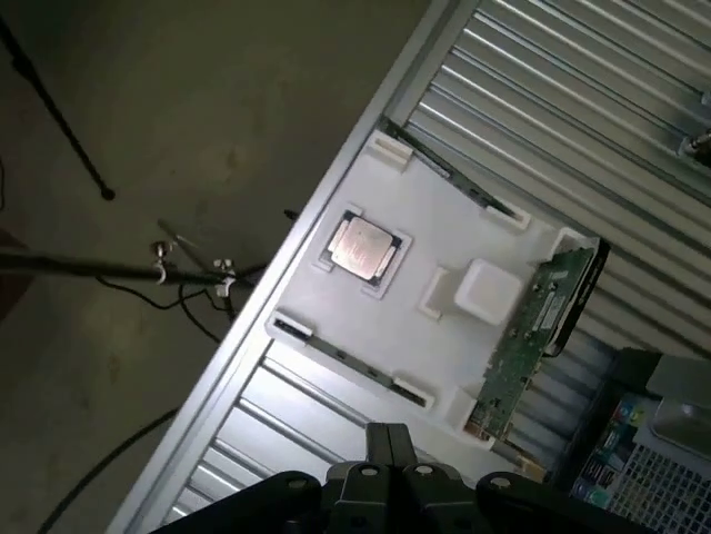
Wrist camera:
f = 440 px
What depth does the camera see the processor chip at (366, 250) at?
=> 356 mm
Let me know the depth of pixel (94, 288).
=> 1241 mm
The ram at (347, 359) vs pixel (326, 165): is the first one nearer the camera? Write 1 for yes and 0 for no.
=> 1
